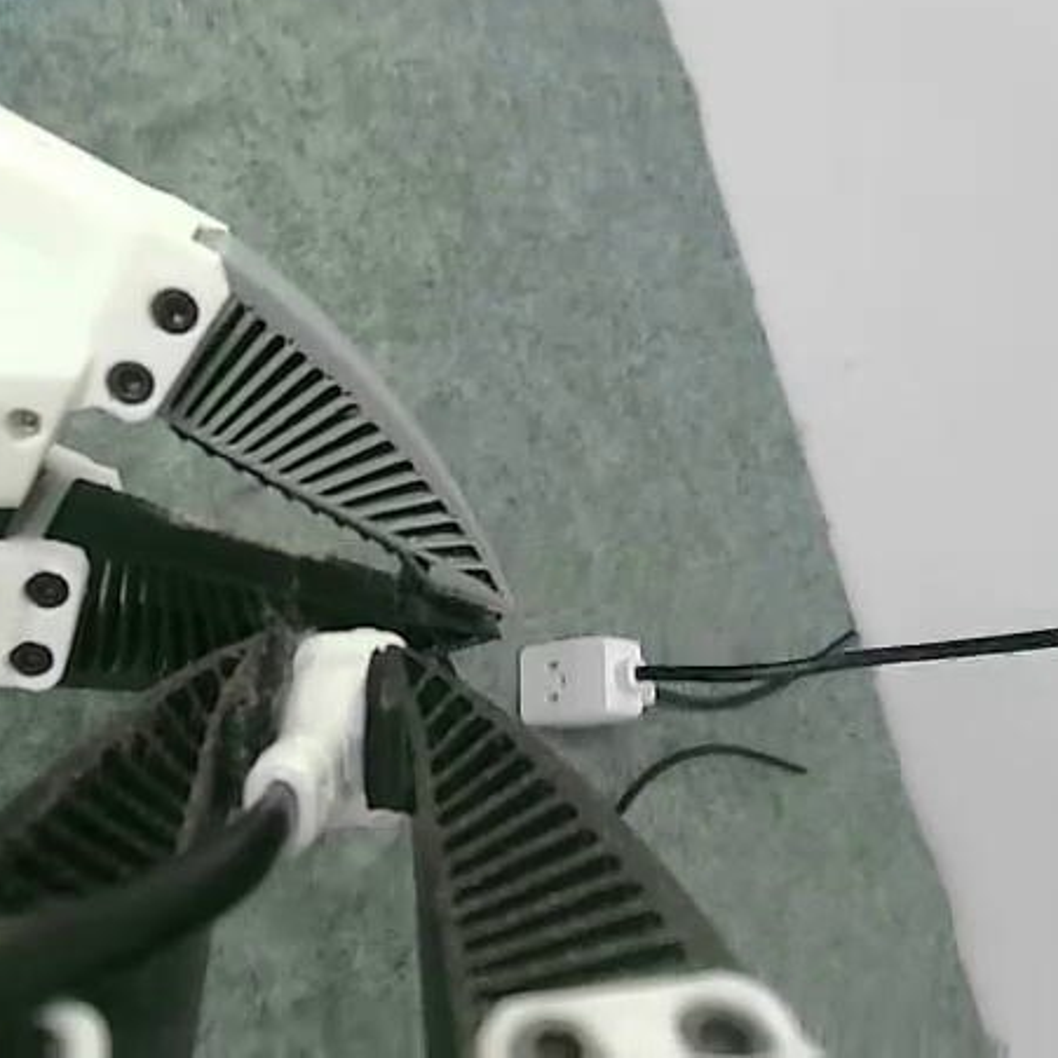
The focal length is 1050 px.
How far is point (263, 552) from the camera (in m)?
0.158
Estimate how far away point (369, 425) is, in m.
0.145
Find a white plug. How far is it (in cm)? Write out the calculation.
Position in the image: (580, 681)
Edges: (587, 636), (587, 726)
Apparent size = 726 - 636 = 90 px
True size ≈ 3.2 cm
Distance = focal length * true size / apparent size = 1050 * 3.2 / 90 = 37.3 cm
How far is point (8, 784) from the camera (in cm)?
30.6
